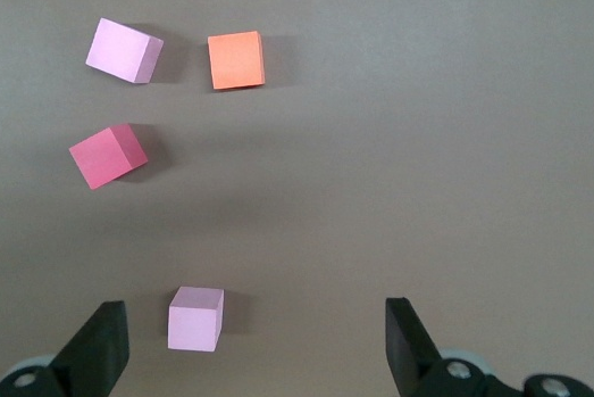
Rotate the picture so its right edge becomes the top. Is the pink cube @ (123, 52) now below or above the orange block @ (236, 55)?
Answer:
below
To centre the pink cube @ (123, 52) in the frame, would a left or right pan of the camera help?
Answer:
left
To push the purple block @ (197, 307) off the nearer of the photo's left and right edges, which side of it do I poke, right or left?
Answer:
right
